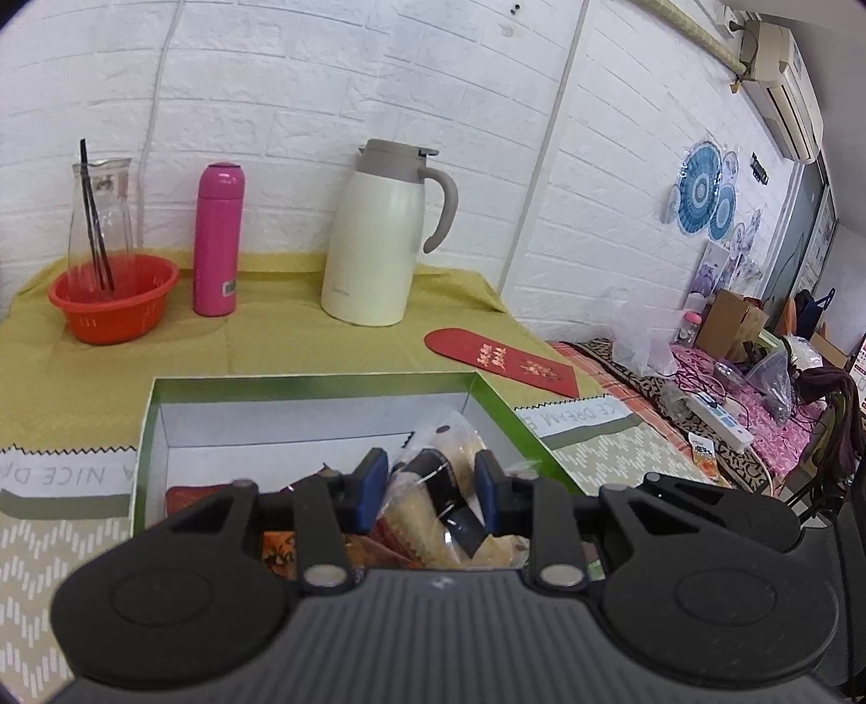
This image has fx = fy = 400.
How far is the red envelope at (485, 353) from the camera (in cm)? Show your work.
Physical span ≈ 23.2 cm
Endpoints: (427, 334), (577, 385)
Span in pixels = √((577 - 427)² + (385 - 334)²) = 158 px
Depth = focal length × physical span / span in pixels = 400 × 23.2 / 158 = 58.7 cm
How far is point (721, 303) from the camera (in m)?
1.280
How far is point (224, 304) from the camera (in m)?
0.479
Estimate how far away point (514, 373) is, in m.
0.549
